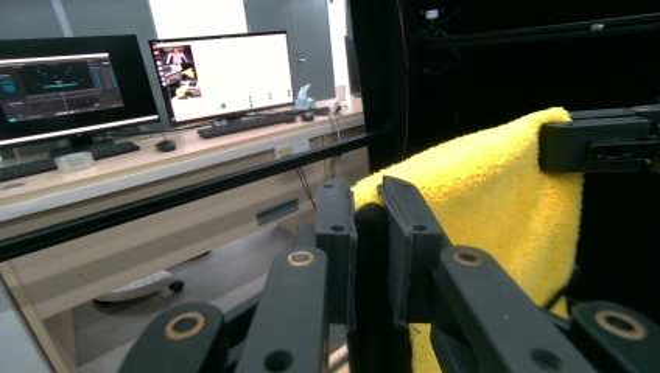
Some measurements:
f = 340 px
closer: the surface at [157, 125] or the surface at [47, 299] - the surface at [47, 299]
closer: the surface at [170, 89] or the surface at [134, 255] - the surface at [134, 255]
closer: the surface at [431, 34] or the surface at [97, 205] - the surface at [97, 205]
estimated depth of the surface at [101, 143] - 4.7 ft
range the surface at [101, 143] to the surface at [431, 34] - 4.6 ft
